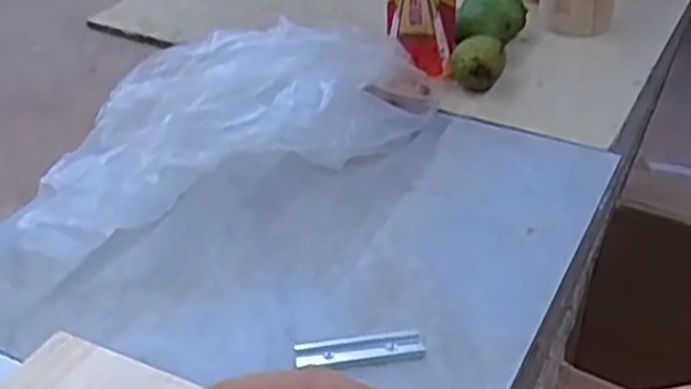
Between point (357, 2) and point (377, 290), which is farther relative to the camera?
point (357, 2)

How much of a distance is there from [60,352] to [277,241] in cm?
18.4

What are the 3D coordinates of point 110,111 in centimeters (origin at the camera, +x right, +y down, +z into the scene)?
(-16.7, -5.9, 58.9)

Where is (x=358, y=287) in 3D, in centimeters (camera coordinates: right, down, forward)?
(0.9, 6.3, 56.4)

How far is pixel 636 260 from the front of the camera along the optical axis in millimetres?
834

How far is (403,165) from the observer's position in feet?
2.198

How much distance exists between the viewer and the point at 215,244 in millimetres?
606

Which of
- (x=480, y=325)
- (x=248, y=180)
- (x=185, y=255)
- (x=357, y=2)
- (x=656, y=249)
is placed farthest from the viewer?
(x=357, y=2)

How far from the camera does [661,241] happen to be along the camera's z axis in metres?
0.809

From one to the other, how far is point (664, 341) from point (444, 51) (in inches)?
15.56

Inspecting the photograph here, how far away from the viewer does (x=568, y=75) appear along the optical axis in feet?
2.663

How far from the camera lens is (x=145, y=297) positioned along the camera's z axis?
561mm

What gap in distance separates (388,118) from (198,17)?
392 millimetres

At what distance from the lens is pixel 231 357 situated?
519mm

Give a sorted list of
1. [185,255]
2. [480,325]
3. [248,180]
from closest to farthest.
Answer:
[480,325], [185,255], [248,180]

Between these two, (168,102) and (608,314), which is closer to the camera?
(168,102)

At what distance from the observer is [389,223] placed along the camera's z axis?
60.9 cm

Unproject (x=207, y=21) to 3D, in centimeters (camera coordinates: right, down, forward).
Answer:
(-15.9, -19.9, 94.9)

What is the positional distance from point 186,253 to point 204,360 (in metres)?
0.105

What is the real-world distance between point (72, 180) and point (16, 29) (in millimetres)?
462

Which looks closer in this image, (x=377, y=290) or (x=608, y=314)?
(x=377, y=290)

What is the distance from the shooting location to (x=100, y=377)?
45.7 centimetres

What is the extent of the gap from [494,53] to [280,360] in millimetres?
387
